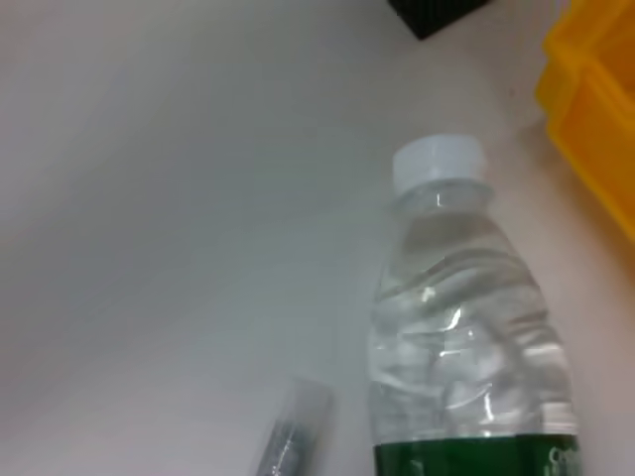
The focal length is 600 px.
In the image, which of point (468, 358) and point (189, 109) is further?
point (189, 109)

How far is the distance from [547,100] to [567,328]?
0.267 ft

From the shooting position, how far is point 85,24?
0.270 metres

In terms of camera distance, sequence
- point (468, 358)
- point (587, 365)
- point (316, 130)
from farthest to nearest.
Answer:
point (316, 130), point (587, 365), point (468, 358)

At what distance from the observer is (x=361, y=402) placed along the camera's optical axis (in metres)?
0.214

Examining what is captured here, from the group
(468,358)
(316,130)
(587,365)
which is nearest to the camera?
(468,358)

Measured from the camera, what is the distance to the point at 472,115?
0.247 meters

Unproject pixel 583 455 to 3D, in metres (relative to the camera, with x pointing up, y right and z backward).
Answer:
(-0.073, 0.088, -0.206)

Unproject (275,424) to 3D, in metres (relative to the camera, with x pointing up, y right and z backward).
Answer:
(-0.066, -0.017, -0.213)

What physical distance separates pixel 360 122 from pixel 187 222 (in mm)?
82

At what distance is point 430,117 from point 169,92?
11.1 cm

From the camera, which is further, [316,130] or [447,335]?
[316,130]

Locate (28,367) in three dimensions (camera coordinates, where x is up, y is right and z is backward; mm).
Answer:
(-47, -109, -224)

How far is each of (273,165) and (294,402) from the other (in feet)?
0.308

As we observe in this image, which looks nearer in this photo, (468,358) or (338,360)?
(468,358)

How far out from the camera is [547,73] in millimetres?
197

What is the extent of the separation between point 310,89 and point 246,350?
0.112 metres

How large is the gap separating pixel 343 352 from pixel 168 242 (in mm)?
81

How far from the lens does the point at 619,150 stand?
182mm

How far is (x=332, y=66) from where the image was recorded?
0.845 feet

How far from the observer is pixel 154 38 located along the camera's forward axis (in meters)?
0.266

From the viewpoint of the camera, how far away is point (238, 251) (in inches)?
9.21

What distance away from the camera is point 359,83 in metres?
0.254
